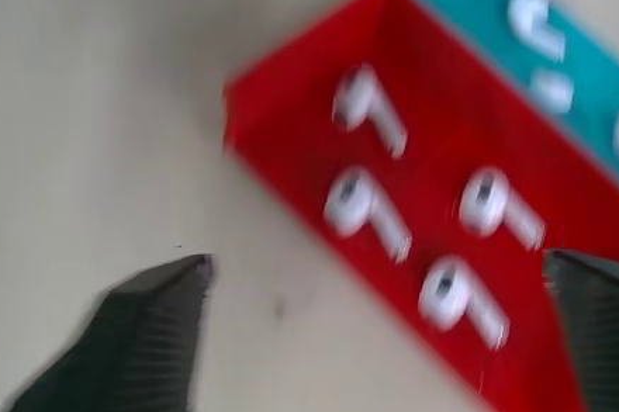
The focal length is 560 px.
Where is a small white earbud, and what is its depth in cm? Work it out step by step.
Location: (356, 200)
Edge pixels: (336, 181), (400, 261)
Size in pixels = √((400 - 336)² + (261 - 181)²) = 102 px
True size ≈ 3.8 cm
Depth = focal length × true size / size in pixels = 560 × 3.8 / 102 = 20.9 cm
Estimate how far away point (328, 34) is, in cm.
21.0
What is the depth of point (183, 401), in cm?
8.3
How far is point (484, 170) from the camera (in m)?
0.223
